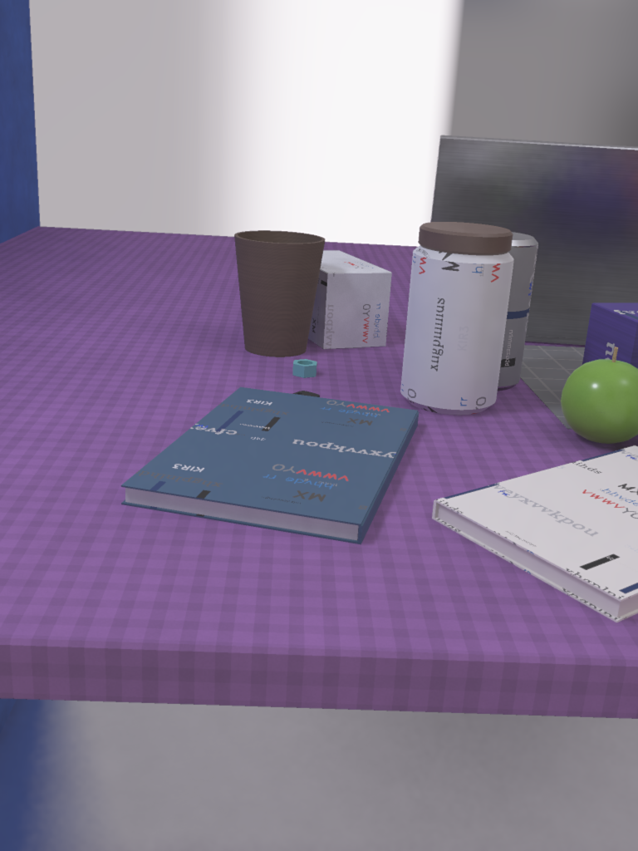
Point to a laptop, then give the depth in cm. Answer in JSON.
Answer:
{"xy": [556, 210], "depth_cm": 81.6}

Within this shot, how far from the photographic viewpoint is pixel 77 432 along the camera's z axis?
23.12 inches

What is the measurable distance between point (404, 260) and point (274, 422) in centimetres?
80.8

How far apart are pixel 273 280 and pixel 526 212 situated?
0.25 m

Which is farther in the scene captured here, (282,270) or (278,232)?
(278,232)

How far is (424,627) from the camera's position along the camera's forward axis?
15.26 inches

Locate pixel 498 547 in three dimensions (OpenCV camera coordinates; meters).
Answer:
(0.092, 0.062, 0.456)

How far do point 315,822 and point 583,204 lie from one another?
0.91 meters

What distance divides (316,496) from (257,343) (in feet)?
1.08

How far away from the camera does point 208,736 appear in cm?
140.9

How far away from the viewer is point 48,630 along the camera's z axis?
37.0cm

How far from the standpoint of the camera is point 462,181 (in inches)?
31.80

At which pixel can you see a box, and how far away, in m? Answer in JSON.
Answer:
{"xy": [350, 303], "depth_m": 0.817}

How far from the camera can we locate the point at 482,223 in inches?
32.56

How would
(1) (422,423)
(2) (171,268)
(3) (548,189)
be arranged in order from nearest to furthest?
(1) (422,423) → (3) (548,189) → (2) (171,268)

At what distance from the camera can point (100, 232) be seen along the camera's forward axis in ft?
4.75

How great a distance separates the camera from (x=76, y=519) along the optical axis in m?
0.47

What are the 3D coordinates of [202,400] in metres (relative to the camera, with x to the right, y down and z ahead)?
(-0.087, -0.018, 0.663)

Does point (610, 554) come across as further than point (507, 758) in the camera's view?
No
